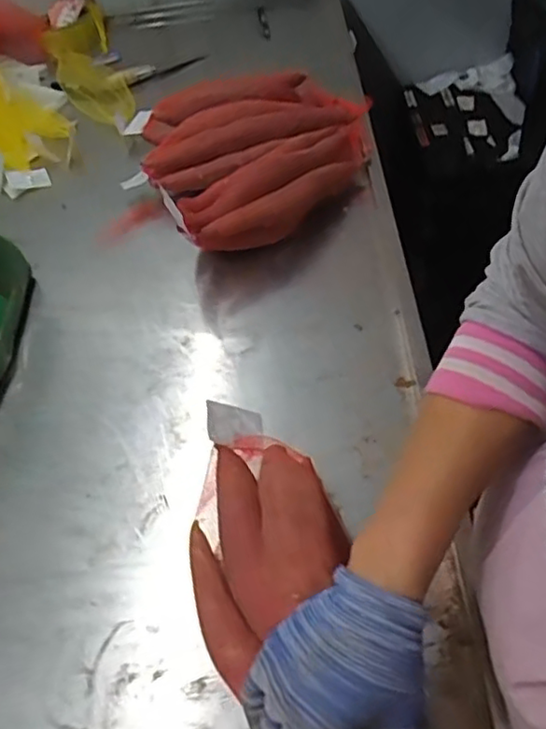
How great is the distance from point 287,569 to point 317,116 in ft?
2.121

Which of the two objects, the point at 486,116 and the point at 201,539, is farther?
the point at 486,116

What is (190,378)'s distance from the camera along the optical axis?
0.656 meters

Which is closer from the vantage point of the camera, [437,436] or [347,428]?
[437,436]

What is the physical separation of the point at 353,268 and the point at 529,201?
1.192 ft

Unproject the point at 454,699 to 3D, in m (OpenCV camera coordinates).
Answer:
(0.124, 0.227, 0.439)

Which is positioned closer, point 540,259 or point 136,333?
point 540,259

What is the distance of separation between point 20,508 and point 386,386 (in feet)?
1.172

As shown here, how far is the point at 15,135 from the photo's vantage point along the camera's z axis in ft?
3.611

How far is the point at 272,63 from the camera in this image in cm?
123.6

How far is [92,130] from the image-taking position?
99.2 centimetres

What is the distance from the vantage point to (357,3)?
1.321 meters

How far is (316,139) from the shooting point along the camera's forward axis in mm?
803

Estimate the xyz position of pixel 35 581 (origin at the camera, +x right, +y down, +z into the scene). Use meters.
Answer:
(-0.194, 0.176, 0.533)

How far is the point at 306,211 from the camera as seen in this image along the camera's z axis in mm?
784

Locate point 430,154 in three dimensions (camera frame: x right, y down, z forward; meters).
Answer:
(0.328, -0.437, 1.279)

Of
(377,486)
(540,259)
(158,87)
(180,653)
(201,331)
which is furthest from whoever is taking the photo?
(158,87)

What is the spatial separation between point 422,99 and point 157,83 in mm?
625

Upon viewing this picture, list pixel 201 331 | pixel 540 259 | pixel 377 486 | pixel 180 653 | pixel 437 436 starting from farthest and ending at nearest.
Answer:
pixel 201 331 > pixel 377 486 > pixel 180 653 > pixel 437 436 > pixel 540 259

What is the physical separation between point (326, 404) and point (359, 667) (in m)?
0.304

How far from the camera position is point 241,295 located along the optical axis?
747 mm

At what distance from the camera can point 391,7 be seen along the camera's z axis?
143.4 centimetres

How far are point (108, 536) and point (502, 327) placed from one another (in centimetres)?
37.3
